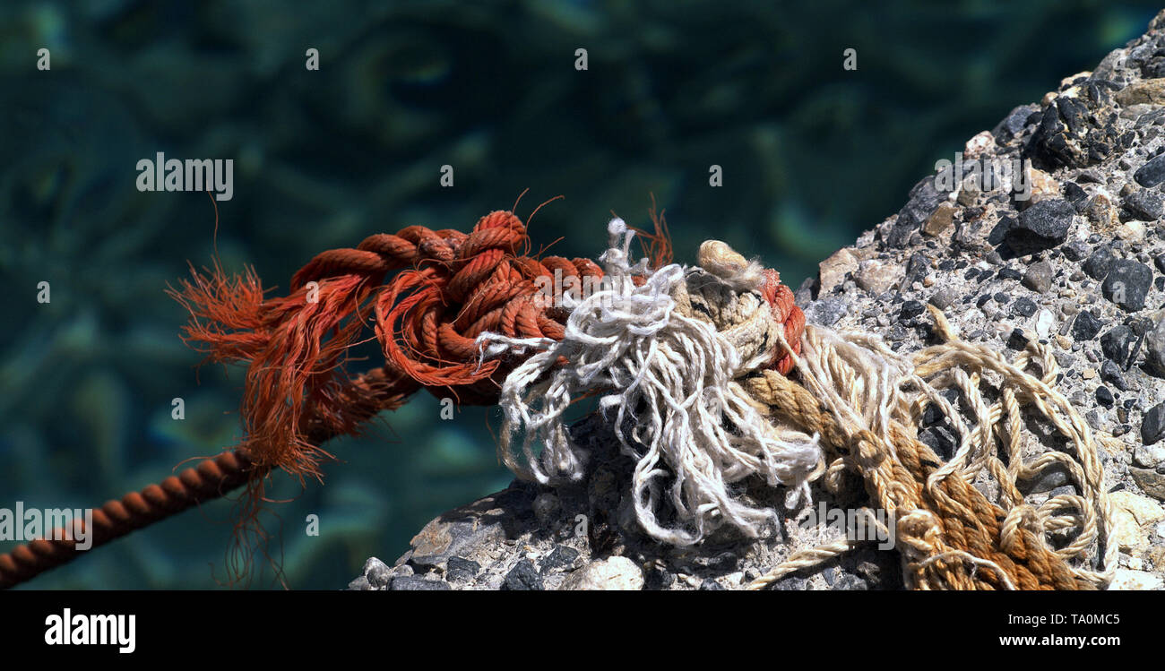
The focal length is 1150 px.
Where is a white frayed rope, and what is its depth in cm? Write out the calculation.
Location: (660, 395)
Edges: (482, 334), (806, 500)
Size in pixels = √((806 - 482)² + (500 - 334)²) = 364 px
Real size ≈ 21.0 cm
Distance = focal length · real size / size in pixels = 1150 · 21.0 / 364 = 66.3 cm
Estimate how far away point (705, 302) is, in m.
0.691
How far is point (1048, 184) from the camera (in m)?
0.783
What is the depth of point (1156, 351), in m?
0.685
